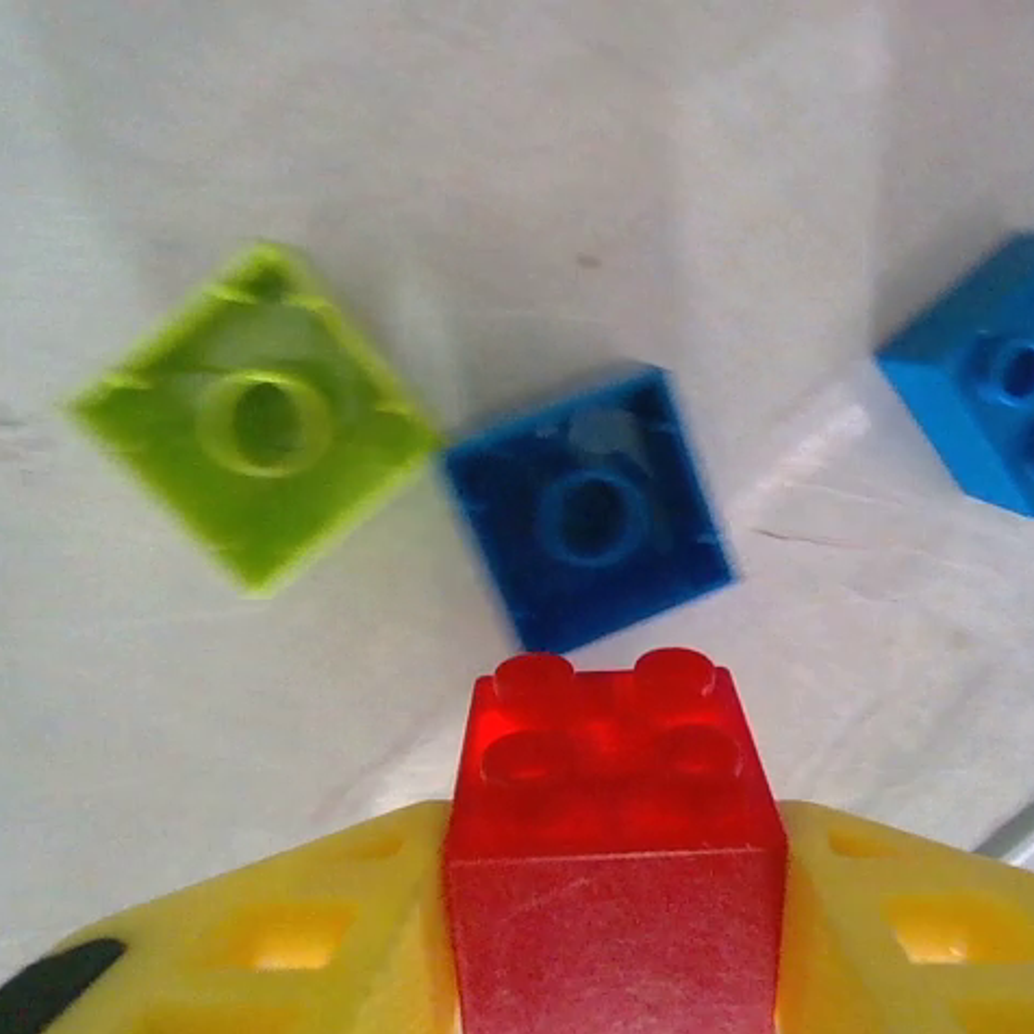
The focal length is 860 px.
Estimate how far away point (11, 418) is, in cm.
11.7
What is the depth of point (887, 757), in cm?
15.7
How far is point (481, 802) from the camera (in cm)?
8.0
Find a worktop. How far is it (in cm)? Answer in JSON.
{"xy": [576, 174], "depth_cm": 12.3}
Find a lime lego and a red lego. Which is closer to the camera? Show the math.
Lime lego: pixel (253, 413), depth: about 10.5 cm
Red lego: pixel (609, 835), depth: about 7.7 cm
Compare the depths: 7.7 < 10.5
Closer to the camera: red lego
